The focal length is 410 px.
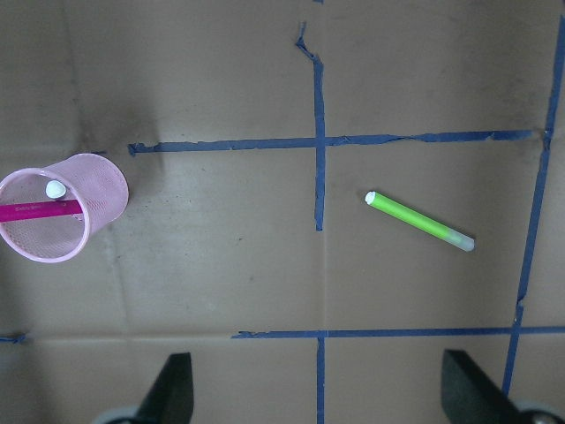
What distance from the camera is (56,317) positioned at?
51.3 centimetres

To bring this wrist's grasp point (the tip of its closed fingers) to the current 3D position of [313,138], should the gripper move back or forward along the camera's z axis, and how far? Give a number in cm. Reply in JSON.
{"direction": "forward", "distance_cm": 27.5}

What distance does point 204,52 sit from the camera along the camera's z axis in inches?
16.18

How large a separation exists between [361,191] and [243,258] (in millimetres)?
157

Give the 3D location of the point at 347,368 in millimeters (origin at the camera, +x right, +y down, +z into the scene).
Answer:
(77, 204, 523)

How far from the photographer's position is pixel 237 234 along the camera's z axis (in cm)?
47.1

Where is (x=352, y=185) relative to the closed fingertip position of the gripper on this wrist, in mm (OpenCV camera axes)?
(61, -86, 289)

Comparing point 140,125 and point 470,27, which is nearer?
point 470,27

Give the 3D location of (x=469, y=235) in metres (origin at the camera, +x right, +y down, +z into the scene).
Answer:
(0.206, 0.029, 0.462)

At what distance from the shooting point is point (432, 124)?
1.399 feet

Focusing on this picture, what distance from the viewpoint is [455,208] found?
0.45 metres

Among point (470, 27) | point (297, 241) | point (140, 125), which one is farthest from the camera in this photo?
point (297, 241)

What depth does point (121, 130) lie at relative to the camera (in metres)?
0.44

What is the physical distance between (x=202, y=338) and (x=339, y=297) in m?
0.18

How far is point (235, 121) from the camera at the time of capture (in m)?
0.43

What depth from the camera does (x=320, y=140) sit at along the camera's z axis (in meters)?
0.43

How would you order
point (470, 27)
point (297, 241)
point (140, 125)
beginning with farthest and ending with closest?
point (297, 241)
point (140, 125)
point (470, 27)

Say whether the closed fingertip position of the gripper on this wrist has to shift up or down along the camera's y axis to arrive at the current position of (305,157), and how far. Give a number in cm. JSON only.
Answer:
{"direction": "up", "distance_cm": 11.6}

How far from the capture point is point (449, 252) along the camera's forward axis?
18.47 inches

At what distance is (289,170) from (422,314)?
0.788 feet

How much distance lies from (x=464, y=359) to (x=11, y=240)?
39.8 centimetres

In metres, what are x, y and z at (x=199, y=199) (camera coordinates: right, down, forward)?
(-0.098, -0.012, 0.459)

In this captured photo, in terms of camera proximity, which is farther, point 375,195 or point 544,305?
point 544,305

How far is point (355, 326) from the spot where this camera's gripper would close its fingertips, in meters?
0.36

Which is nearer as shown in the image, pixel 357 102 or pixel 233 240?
pixel 357 102

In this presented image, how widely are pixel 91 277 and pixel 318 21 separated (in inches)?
15.34

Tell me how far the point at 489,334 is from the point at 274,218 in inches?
11.92
